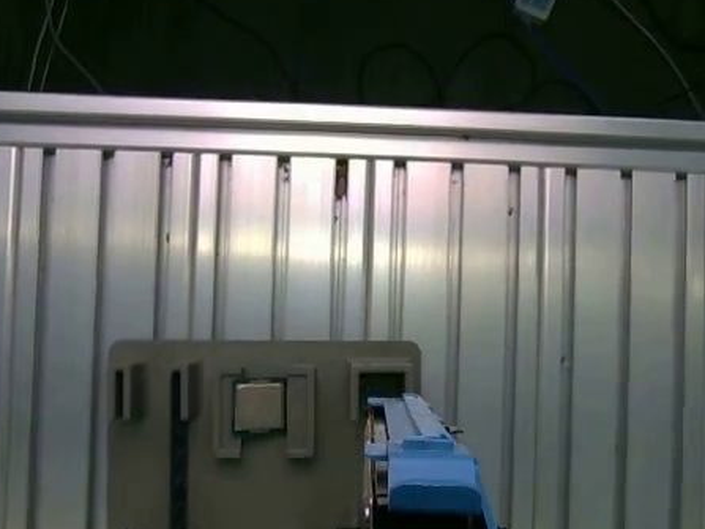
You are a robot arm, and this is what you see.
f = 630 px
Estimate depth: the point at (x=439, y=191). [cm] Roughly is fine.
Looks like 44 cm.
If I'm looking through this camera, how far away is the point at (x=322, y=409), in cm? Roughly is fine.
It's 41 cm away.
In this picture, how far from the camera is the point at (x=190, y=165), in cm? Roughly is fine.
Close to 44 cm.
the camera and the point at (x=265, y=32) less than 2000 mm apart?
Yep
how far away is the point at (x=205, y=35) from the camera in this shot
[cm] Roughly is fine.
It's roughly 132 cm from the lens.
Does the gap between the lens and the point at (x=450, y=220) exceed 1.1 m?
Nope
